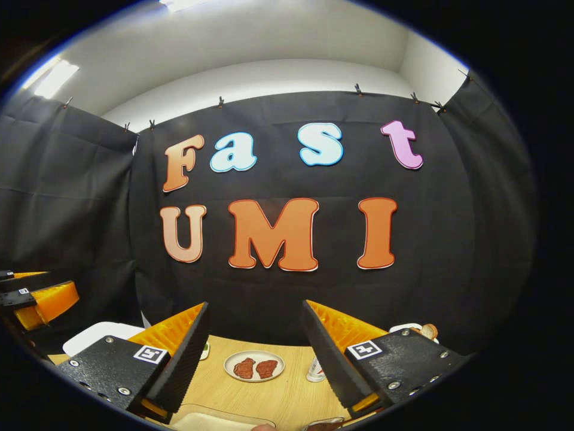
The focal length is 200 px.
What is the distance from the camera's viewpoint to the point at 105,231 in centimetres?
69.2

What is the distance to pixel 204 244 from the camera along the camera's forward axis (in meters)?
0.80

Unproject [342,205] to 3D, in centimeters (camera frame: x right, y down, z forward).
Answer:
(22.4, -4.4, 73.8)

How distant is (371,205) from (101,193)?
53.57 inches

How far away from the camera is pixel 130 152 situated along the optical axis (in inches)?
36.74

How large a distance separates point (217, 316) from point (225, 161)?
0.84m

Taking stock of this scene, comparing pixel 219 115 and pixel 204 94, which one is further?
pixel 204 94

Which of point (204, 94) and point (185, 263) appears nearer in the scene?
point (185, 263)

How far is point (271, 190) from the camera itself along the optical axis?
30.76 inches

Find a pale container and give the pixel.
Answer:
(214, 420)

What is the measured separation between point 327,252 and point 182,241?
0.68 m

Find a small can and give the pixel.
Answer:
(314,369)

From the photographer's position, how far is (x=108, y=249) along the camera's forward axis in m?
0.69

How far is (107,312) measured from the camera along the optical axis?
1.830 feet

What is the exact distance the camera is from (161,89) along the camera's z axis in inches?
40.87

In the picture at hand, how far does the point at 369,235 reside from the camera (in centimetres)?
71.1

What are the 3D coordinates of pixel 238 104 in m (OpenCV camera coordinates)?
(-0.239, -0.711, 0.883)

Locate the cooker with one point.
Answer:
[102,334]

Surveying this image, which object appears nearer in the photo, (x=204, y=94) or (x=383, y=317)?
(x=383, y=317)

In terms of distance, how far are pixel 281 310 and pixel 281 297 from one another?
7.4 centimetres
